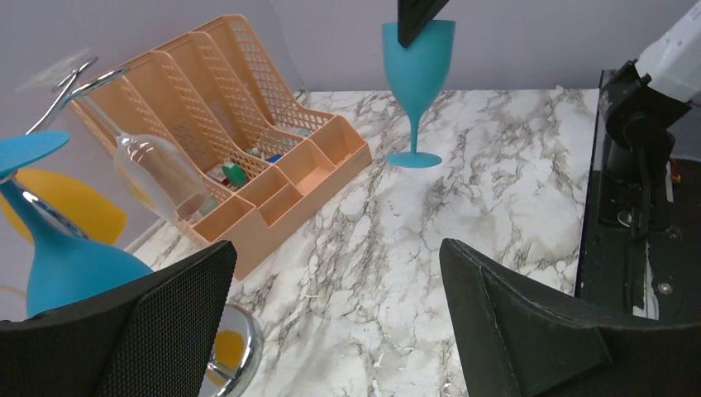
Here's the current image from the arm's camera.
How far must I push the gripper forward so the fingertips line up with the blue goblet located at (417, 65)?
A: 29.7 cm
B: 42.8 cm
A

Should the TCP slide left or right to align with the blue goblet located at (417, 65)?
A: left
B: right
B

